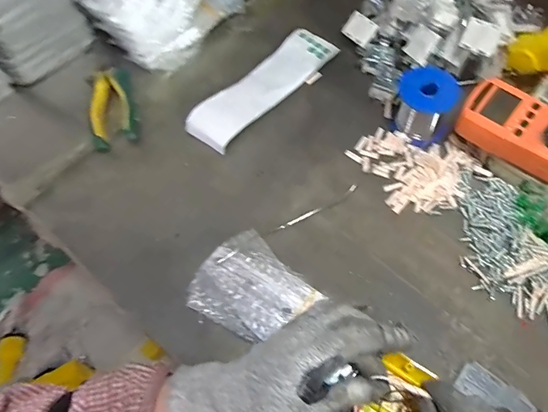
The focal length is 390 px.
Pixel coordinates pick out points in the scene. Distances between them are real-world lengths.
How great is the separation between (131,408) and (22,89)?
41.9 cm

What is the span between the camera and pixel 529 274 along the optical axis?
35.1cm

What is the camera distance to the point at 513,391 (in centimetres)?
31.9

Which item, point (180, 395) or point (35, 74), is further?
point (35, 74)

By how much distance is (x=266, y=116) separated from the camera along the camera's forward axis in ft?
1.521

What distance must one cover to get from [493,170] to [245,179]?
10.88 inches

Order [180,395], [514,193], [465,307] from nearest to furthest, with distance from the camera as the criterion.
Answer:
[180,395] → [465,307] → [514,193]

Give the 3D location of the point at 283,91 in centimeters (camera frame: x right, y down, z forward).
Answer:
(1.4, -13.7, 47.7)

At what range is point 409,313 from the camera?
36.0cm

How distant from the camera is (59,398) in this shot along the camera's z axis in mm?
338

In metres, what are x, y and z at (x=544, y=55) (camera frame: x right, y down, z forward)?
(0.318, -0.176, 0.418)

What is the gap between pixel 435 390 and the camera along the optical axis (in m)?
0.263

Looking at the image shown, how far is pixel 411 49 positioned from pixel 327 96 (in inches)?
4.44

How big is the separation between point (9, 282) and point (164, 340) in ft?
3.707

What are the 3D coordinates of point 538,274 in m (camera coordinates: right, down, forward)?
(0.262, 0.068, 0.350)

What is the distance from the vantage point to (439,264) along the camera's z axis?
376 mm

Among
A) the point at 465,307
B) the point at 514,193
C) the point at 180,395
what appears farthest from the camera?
the point at 514,193

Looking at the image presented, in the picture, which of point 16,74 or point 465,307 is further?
point 16,74

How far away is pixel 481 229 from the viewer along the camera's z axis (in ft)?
1.253

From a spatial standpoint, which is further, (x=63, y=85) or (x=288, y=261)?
(x=63, y=85)

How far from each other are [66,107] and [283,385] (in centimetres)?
48.2

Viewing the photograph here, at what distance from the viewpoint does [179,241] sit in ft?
1.356

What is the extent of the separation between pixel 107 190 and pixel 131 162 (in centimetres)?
4.0
